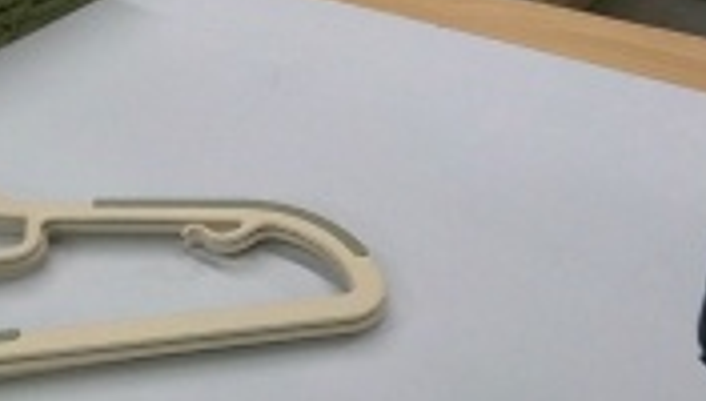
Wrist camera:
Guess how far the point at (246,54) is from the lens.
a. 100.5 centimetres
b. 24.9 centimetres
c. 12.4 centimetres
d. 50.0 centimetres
d
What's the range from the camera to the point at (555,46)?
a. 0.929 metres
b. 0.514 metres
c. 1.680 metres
b
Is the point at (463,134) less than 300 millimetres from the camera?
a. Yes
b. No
b
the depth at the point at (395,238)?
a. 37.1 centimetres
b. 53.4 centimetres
a
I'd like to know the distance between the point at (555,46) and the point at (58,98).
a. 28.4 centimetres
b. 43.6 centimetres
a
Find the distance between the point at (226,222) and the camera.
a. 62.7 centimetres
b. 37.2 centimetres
b
